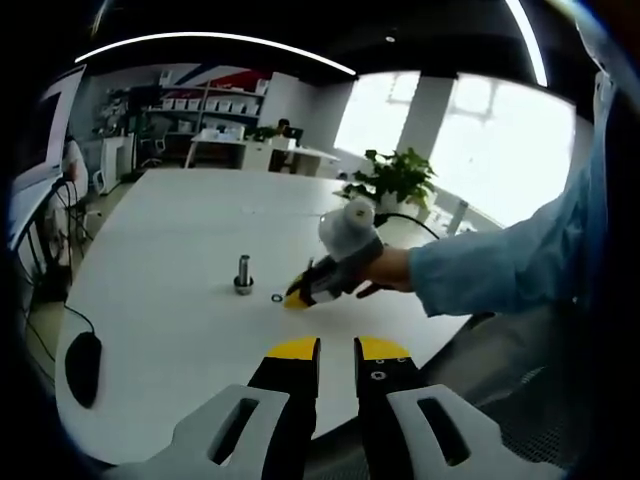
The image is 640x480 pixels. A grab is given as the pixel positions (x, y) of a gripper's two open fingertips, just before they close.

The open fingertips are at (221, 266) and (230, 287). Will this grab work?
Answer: No

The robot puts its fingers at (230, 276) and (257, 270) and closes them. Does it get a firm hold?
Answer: Yes

